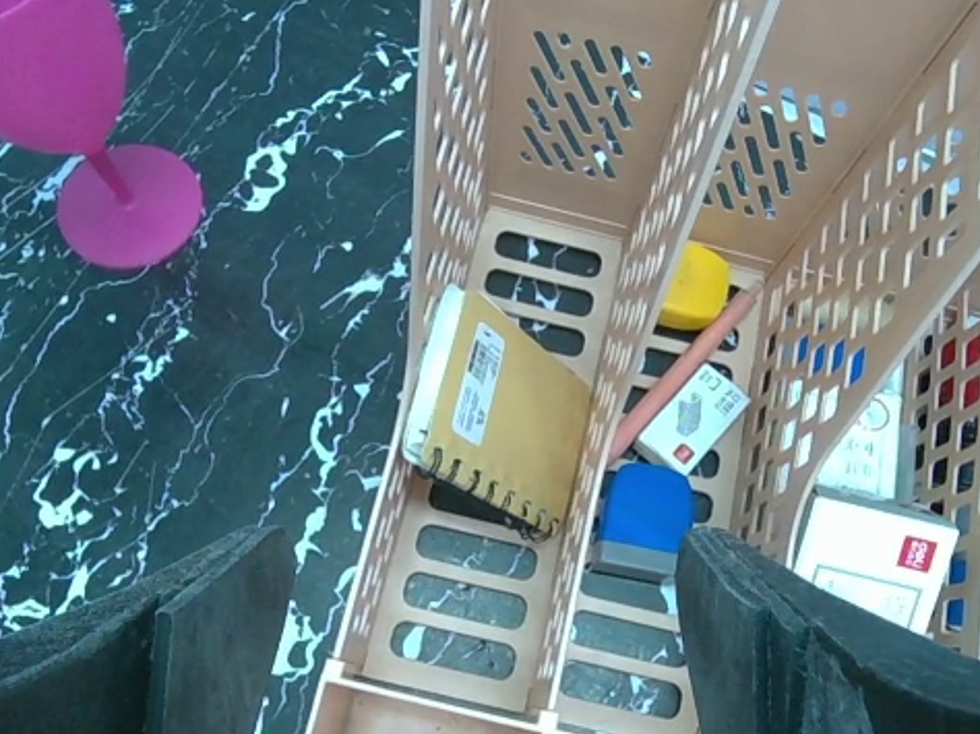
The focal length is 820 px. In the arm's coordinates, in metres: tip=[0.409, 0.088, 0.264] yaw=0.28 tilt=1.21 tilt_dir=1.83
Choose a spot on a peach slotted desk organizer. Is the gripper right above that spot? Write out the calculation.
Peach slotted desk organizer: at (921, 147)
Going straight down, the gripper lands at: (465, 653)
Error right in the picture ≈ 0.155 m
Error up in the picture ≈ 0.155 m
Picture right, in the arm's axes = (cos(yaw), sin(yaw)) = (cos(0.28), sin(0.28)) = (0.961, 0.276)
Picture up, in the arm's axes = (-sin(yaw), cos(yaw)) = (-0.276, 0.961)
Move = error right · picture right + error up · picture up = 0.155 · (0.961, 0.276) + 0.155 · (-0.276, 0.961) = (0.106, 0.192) m
Goal = tip + move = (0.409, 0.088) + (0.106, 0.192) = (0.515, 0.280) m
Length of the move = √(0.106² + 0.192²) = 0.219 m
Lined up (within 0.02 m)? 0.219 ≥ 0.02, so no
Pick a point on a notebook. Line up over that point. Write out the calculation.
Notebook: at (499, 412)
Going straight down, the gripper lands at: (465, 653)
Error right in the picture ≈ 0.013 m
Error up in the picture ≈ 0.096 m
Picture right, in the arm's axes = (cos(yaw), sin(yaw)) = (cos(0.28), sin(0.28)) = (0.961, 0.276)
Picture up, in the arm's axes = (-sin(yaw), cos(yaw)) = (-0.276, 0.961)
Move = error right · picture right + error up · picture up = 0.013 · (0.961, 0.276) + 0.096 · (-0.276, 0.961) = (-0.014, 0.096) m
Goal = tip + move = (0.409, 0.088) + (-0.014, 0.096) = (0.395, 0.184) m
Length of the move = √((-0.014)² + 0.096²) = 0.097 m
Lined up before moving (within 0.02 m)? 0.097 ≥ 0.02, so no
